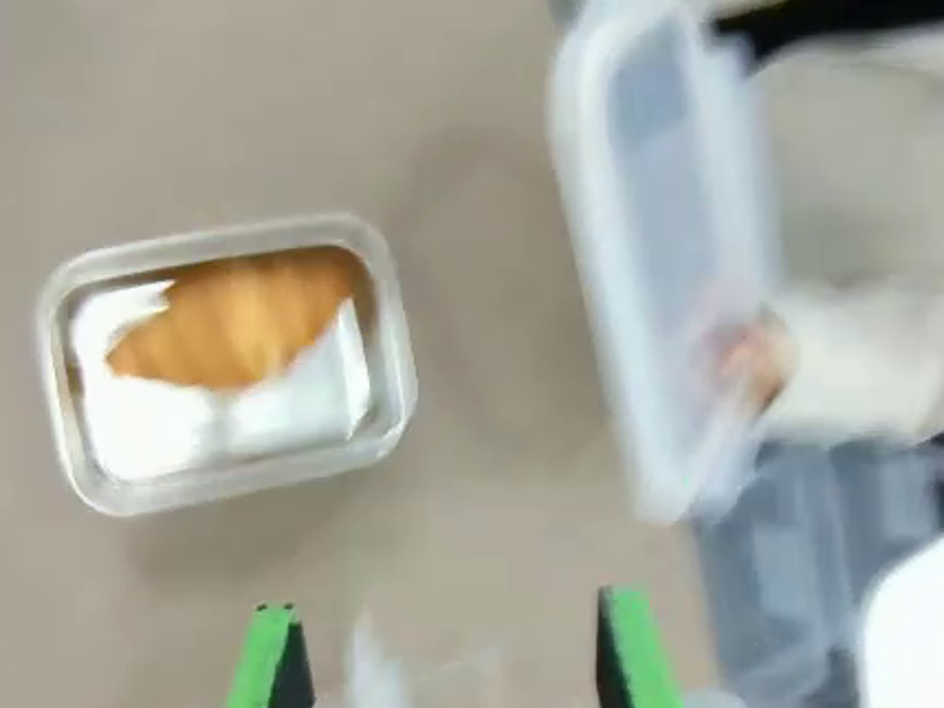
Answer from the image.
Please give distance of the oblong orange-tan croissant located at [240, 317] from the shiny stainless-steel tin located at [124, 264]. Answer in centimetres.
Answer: 7
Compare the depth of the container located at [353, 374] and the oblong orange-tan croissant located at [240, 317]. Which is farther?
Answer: container
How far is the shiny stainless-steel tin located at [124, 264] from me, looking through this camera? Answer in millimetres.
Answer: 389
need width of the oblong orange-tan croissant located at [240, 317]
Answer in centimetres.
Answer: 7
